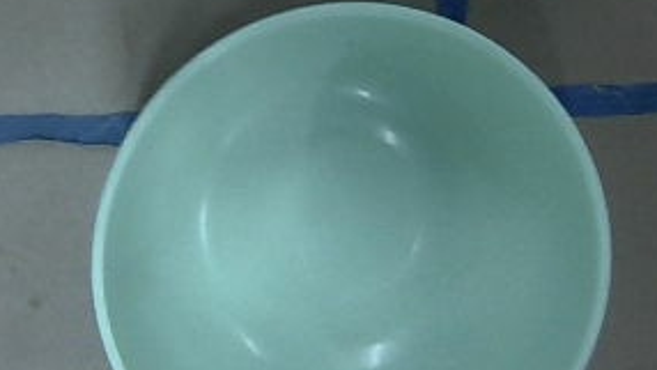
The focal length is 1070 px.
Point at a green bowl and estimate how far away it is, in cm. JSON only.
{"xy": [350, 249], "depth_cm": 32.3}
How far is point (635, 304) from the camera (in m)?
0.342
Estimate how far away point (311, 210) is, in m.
0.320
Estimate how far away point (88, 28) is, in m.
0.312
